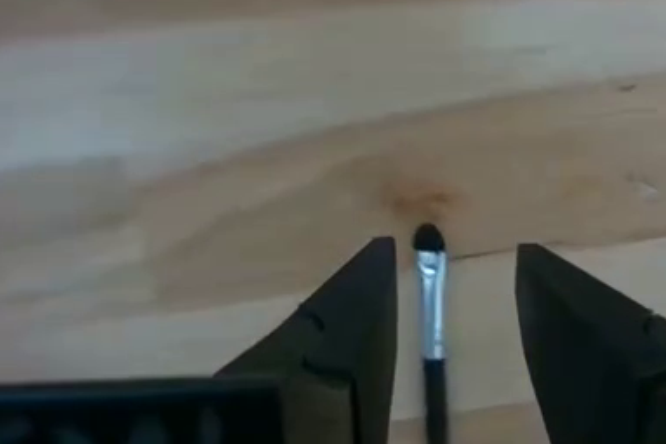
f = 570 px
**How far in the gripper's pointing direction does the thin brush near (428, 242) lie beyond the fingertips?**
28 mm

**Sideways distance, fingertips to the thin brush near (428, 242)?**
6 mm to the left

